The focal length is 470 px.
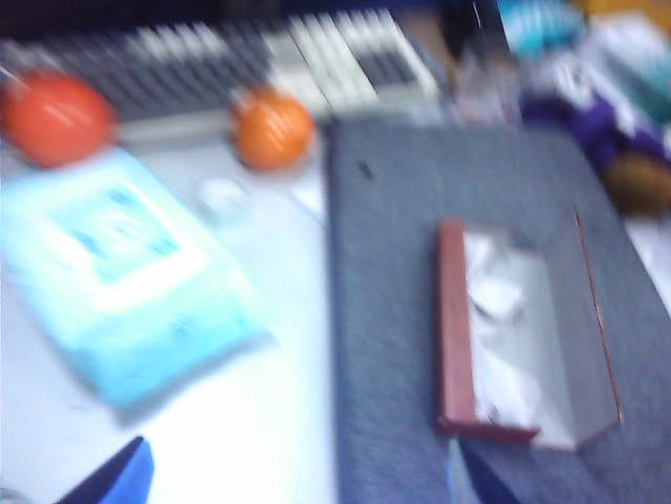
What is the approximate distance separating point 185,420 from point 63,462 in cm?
7.1

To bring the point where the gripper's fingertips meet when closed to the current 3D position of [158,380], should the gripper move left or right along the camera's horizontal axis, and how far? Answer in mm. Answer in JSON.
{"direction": "left", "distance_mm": 109}

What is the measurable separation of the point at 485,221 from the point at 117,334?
305mm

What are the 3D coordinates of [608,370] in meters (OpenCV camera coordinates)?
(0.153, 0.067, 0.277)

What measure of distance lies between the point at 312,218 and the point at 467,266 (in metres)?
0.150

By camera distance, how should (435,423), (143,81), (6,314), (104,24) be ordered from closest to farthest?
(435,423) → (6,314) → (143,81) → (104,24)

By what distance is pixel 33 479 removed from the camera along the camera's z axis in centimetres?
27.7

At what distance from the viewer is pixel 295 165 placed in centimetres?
46.4

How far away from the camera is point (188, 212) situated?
1.226 feet

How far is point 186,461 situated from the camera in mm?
294

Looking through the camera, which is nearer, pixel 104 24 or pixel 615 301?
pixel 615 301

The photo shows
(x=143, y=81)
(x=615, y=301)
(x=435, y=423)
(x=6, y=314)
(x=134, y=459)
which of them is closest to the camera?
(x=134, y=459)

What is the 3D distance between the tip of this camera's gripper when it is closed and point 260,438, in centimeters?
23.2

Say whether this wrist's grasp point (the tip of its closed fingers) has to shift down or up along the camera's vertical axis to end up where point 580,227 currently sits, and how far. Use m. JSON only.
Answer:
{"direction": "up", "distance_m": 0.057}

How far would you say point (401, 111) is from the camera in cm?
56.3

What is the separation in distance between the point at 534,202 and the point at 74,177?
0.394m

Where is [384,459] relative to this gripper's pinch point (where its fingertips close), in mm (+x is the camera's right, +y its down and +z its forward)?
(33, 86, 193)

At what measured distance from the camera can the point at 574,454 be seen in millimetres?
304

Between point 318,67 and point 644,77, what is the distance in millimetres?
355

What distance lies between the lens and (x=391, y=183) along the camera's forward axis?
17.44 inches

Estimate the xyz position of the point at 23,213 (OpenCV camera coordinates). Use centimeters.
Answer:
(-23.2, -2.9, 34.6)

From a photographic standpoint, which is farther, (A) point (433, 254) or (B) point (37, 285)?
(A) point (433, 254)

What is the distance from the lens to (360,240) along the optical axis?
39.7 centimetres

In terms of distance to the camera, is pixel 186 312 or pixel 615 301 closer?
pixel 186 312

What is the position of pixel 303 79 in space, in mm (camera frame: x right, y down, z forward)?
(-45, -190, 523)

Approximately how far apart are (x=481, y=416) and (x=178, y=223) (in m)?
0.253

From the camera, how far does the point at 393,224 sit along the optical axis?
41.2 centimetres
